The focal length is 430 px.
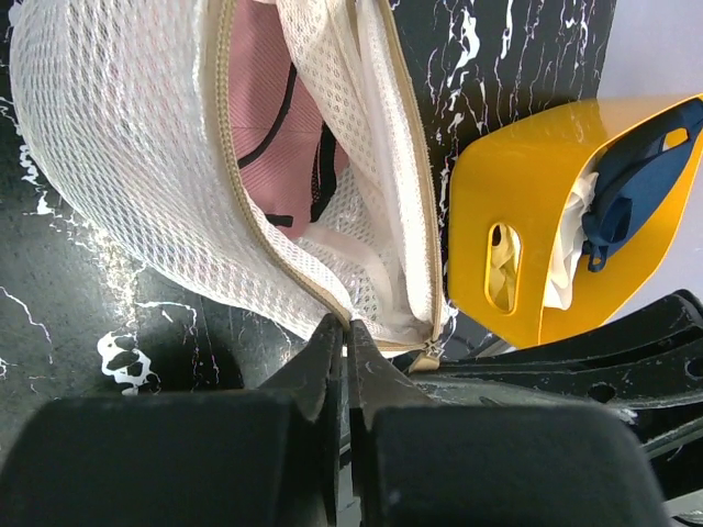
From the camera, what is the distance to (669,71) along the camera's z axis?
1.641 feet

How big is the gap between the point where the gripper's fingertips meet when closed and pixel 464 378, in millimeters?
65

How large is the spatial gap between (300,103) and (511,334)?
0.26 meters

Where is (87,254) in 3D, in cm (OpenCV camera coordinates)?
(-13.9, -0.7, 22.2)

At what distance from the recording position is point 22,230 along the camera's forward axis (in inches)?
7.91

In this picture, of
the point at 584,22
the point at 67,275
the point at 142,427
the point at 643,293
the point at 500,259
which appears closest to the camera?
the point at 142,427

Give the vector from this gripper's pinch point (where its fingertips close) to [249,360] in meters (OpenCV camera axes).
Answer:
(-0.074, 0.049, 0.167)

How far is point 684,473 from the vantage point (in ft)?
0.51

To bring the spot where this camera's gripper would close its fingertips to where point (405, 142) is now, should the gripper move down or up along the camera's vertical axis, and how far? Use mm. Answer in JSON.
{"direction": "up", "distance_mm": 66}

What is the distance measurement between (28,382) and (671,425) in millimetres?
297

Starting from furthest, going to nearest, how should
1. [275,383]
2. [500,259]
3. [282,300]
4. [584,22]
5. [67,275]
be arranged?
[584,22]
[500,259]
[67,275]
[282,300]
[275,383]

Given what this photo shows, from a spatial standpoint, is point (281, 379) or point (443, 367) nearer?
point (281, 379)

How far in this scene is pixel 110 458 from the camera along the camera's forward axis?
32 millimetres

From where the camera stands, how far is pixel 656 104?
0.38 m

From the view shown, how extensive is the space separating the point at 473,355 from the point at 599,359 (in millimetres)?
383

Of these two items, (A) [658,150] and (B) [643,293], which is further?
(B) [643,293]

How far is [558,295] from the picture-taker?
425 millimetres

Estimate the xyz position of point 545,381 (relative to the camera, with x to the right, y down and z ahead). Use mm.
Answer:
(78, 46, 172)

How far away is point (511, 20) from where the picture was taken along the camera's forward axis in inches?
14.61

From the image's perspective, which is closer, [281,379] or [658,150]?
[281,379]

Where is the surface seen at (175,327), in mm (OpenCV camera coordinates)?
(-112, 38, 269)

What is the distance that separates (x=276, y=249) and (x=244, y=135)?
157mm

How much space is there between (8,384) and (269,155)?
189 millimetres

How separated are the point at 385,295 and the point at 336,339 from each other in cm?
5.2

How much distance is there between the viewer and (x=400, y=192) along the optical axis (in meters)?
0.16

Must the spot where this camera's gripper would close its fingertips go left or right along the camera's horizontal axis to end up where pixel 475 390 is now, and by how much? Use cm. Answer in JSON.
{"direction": "right", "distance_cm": 5.3}

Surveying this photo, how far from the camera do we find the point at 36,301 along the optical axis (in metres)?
0.21
